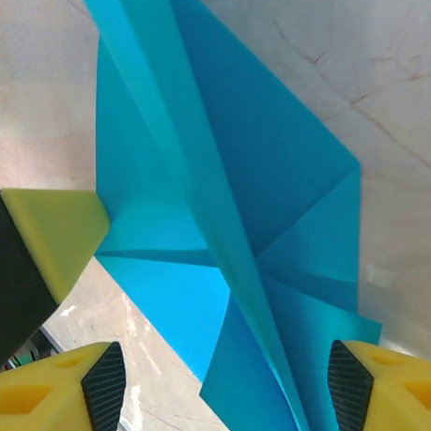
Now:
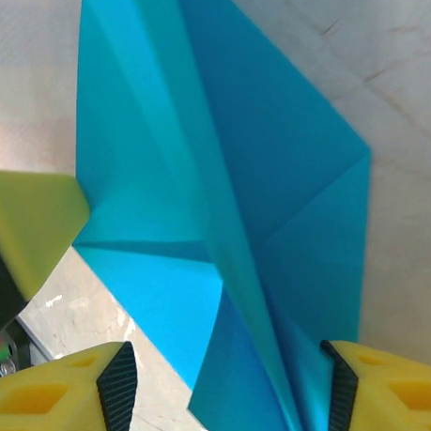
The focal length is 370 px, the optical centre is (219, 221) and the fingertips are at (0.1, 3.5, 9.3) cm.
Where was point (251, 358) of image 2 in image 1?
[257, 354]
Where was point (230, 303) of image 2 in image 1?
[236, 304]
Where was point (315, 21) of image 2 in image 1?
[306, 52]
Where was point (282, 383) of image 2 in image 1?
[286, 377]
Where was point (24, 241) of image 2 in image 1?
[52, 252]
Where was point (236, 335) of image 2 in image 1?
[243, 334]
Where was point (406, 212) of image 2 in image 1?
[392, 218]
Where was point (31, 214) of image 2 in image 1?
[57, 228]
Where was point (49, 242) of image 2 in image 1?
[75, 251]
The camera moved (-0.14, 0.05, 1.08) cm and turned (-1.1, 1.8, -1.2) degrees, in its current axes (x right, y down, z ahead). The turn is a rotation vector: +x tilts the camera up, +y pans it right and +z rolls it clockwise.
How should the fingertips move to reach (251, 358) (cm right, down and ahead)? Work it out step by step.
Same point in image 1: (257, 354)
Lens distortion: small
Corrected for the turn = (257, 354) rotated by (1.1, -1.8, 1.2) degrees = (242, 346)
Shift in y = 346 - 358 = -12 px
Pixels from centre = 346 - 221 = 125 px
Depth = (focal length * move down - pixels from centre * move ahead) / shift = (370 * 0.05 - 125 * 1.08) / (-12) = (18.5 - 135) / (-12) = -116.5 / (-12) = 9.7 cm
Right of the camera = (x - centre x) * depth / focal length = (251 - 219) * 9.7 / 370 = 0.8 cm
Down from the camera = (y - centre y) * depth / focal length = (358 - 221) * 9.7 / 370 = 3.6 cm
Offset = (right, down, depth) - fingertips = (0.8, 3.6, 9.7) - (0.1, 3.5, 9.3) = (0.7, 0.1, 0.4) cm
If I closed now, would that point be between the fingertips? yes
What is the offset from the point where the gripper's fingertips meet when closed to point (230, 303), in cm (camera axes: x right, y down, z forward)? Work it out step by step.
Same point in image 1: (236, 304)
Lens distortion: small
Corrected for the turn = (236, 304) rotated by (1.1, -1.8, 1.2) degrees = (223, 297)
Shift in x = 223 - 230 = -7 px, too small to triangulate
Depth: about 10.8 cm
Right of the camera = (x - centre x) * depth / focal length = (230 - 219) * 10.8 / 370 = 0.3 cm
Down from the camera = (y - centre y) * depth / focal length = (303 - 221) * 10.8 / 370 = 2.4 cm
Offset = (right, down, depth) - fingertips = (0.3, 2.4, 10.8) - (0.1, 3.5, 9.3) = (0.2, -1.1, 1.5) cm
If I closed now, would that point be between the fingertips? no
